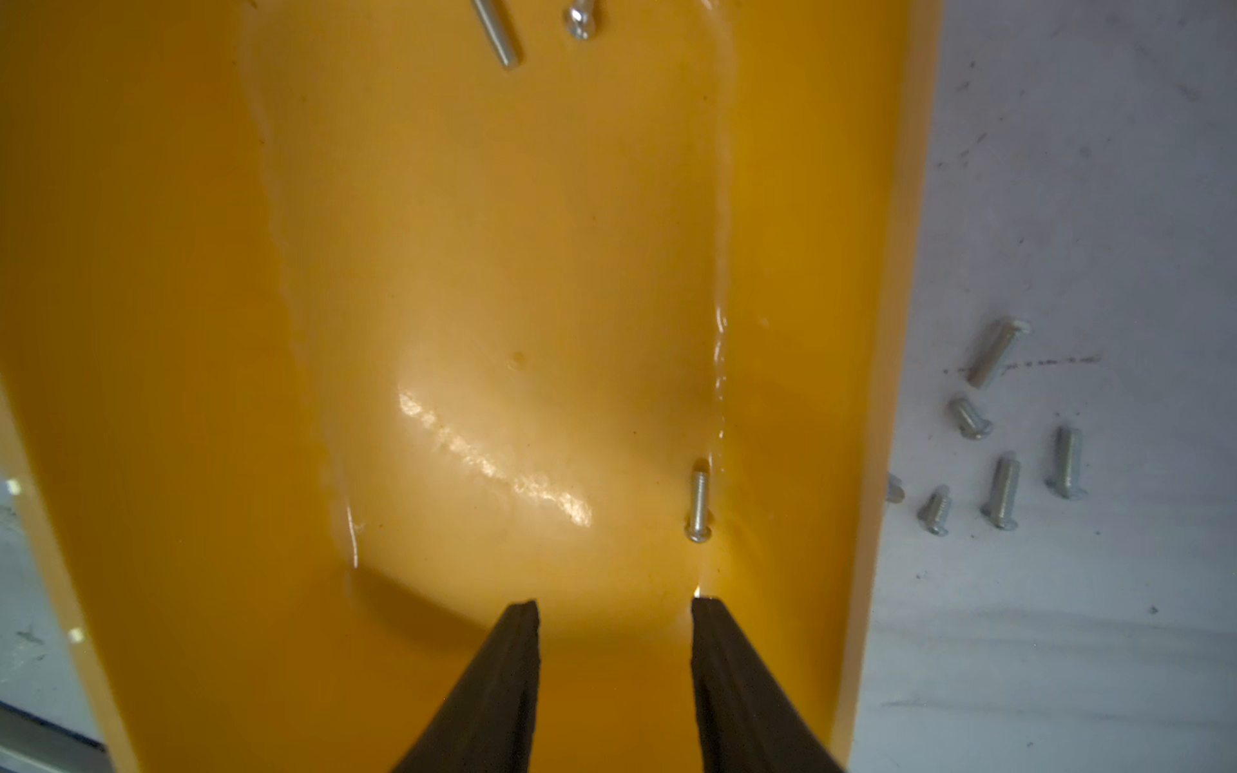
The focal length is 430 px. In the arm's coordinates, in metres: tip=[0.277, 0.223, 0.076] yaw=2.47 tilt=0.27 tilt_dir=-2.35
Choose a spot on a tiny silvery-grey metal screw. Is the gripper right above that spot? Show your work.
Tiny silvery-grey metal screw: at (986, 368)
Going straight down, the gripper lands at: (608, 497)
Gap right in the picture ≈ 0.130 m
Gap up in the picture ≈ 0.043 m
Picture right, in the arm's axes = (cos(yaw), sin(yaw)) = (cos(2.47), sin(2.47)) = (-0.783, 0.622)
Picture up, in the arm's axes = (-sin(yaw), cos(yaw)) = (-0.622, -0.783)
Move = gap right · picture right + gap up · picture up = 0.130 · (-0.783, 0.622) + 0.043 · (-0.622, -0.783) = (-0.129, 0.047) m
New position = tip + move = (0.277, 0.223) + (-0.129, 0.047) = (0.148, 0.270) m
Distance to move = √((-0.129)² + 0.047²) = 0.137 m
Lined up (within 0.02 m)? 0.137 ≥ 0.02, so no
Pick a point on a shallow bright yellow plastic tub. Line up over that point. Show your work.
Shallow bright yellow plastic tub: at (406, 296)
Going straight down, the gripper lands at: (608, 497)
Gap right in the picture ≈ -0.064 m
Gap up in the picture ≈ 0.065 m
Picture right, in the arm's axes = (cos(yaw), sin(yaw)) = (cos(2.47), sin(2.47)) = (-0.783, 0.622)
Picture up, in the arm's axes = (-sin(yaw), cos(yaw)) = (-0.622, -0.783)
Move = gap right · picture right + gap up · picture up = -0.064 · (-0.783, 0.622) + 0.065 · (-0.622, -0.783) = (0.010, -0.091) m
New position = tip + move = (0.277, 0.223) + (0.010, -0.091) = (0.287, 0.132) m
Distance to move = √(0.010² + (-0.091)²) = 0.092 m
Lined up before moving (within 0.02 m)? 0.092 ≥ 0.02, so no
